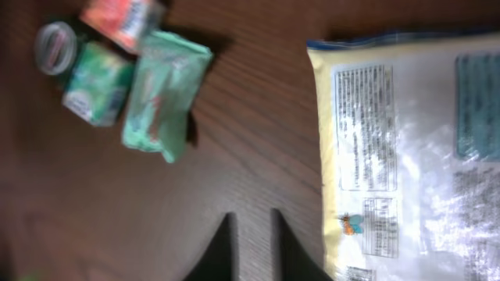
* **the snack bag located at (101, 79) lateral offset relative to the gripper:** 14.9 cm left.
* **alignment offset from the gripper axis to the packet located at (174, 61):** 6.4 cm left and 4.2 cm up.
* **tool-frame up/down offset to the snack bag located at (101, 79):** 2.1 cm up.
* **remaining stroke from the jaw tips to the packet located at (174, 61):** 15.2 cm.
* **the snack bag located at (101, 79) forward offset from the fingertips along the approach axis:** 18.4 cm.
